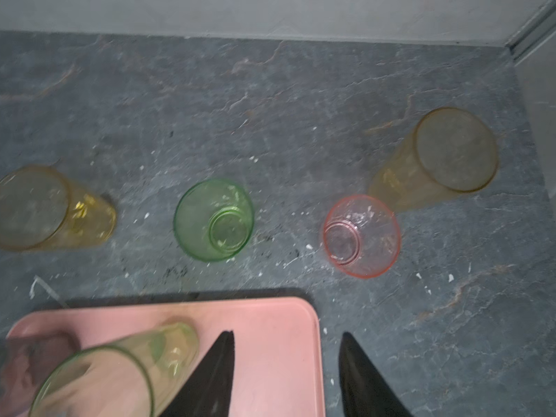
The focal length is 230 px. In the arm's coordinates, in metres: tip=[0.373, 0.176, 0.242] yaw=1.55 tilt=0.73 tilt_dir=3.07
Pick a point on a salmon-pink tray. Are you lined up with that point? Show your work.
Salmon-pink tray: at (277, 387)
Where the gripper would land if it went straight down: (277, 294)
Gap right in the picture ~ 0.001 m
Gap up in the picture ~ -0.103 m
Picture right, in the arm's axes = (cos(yaw), sin(yaw)) = (cos(1.55), sin(1.55)) = (0.021, 1.000)
Picture up, in the arm's axes = (-sin(yaw), cos(yaw)) = (-1.000, 0.021)
Move = gap right * picture right + gap up * picture up = 0.001 * (0.021, 1.000) + (-0.103) * (-1.000, 0.021) = (0.103, -0.001) m
New position = tip + move = (0.373, 0.176) + (0.103, -0.001) = (0.476, 0.175) m
Length of the move = sqrt(0.103**2 + (-0.001)**2) = 0.103 m
Lined up (within 0.02 m)? 0.103 >= 0.02, so no
